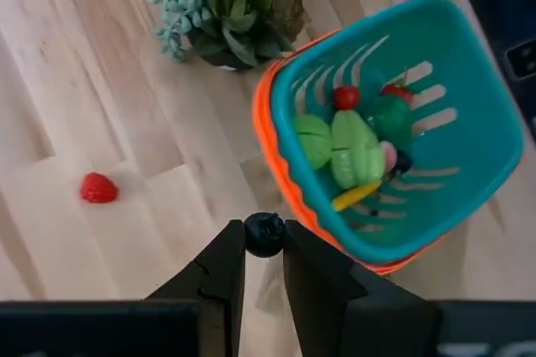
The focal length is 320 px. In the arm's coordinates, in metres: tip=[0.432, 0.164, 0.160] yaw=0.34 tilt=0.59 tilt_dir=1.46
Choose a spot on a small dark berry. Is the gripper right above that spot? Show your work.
Small dark berry: at (265, 235)
Where the gripper would land: (269, 237)
Offset right in the image ~ -0.004 m
Offset up in the image ~ 0.000 m
Image right, in the arm's axes = (cos(yaw), sin(yaw)) = (cos(0.34), sin(0.34)) = (0.943, 0.333)
Image up, in the arm's axes = (-sin(yaw), cos(yaw)) = (-0.333, 0.943)
Move = offset right * image right + offset up * image up = -0.004 * (0.943, 0.333) + 0.000 * (-0.333, 0.943) = (-0.004, -0.001) m
New position = tip + move = (0.432, 0.164) + (-0.004, -0.001) = (0.428, 0.163) m
Distance to move = sqrt((-0.004)**2 + (-0.001)**2) = 0.004 m
Lined up (within 0.02 m)? 0.004 < 0.02, so yes
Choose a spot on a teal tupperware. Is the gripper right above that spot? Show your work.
Teal tupperware: at (475, 129)
Where the gripper would land: (269, 237)
Offset right in the image ~ 0.260 m
Offset up in the image ~ 0.103 m
Image right, in the arm's axes = (cos(yaw), sin(yaw)) = (cos(0.34), sin(0.34)) = (0.943, 0.333)
Image up, in the arm's axes = (-sin(yaw), cos(yaw)) = (-0.333, 0.943)
Move = offset right * image right + offset up * image up = 0.260 * (0.943, 0.333) + 0.103 * (-0.333, 0.943) = (0.211, 0.184) m
New position = tip + move = (0.432, 0.164) + (0.211, 0.184) = (0.643, 0.348) m
Distance to move = sqrt(0.211**2 + 0.184**2) = 0.280 m
Lined up (within 0.02 m)? 0.280 >= 0.02, so no
